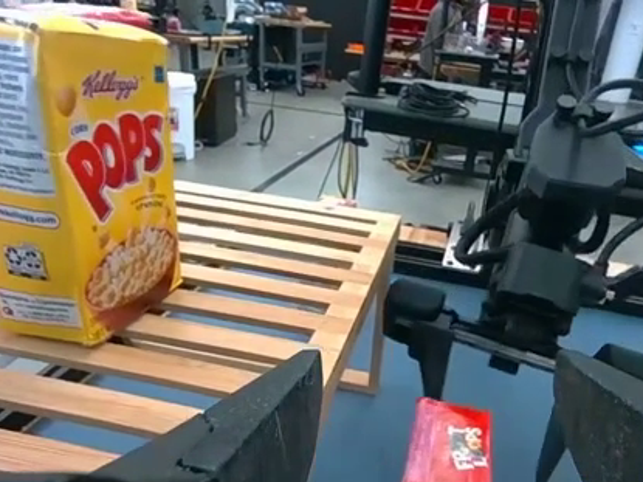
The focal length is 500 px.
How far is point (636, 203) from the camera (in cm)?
96.4
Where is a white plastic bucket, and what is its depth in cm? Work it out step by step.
Position in the image: (182, 79)
Opposite edges: (181, 73), (184, 158)
Size in pixels = sqrt((184 - 181)^2 + (158 - 73)^2) = 85 px
Physical size: about 59.0 cm
Distance = focal length * physical size / size in pixels = 500 * 59.0 / 85 = 347.1 cm
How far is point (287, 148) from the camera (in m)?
4.23
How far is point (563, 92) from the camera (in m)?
0.41
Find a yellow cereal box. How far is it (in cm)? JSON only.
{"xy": [55, 78], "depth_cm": 17.1}
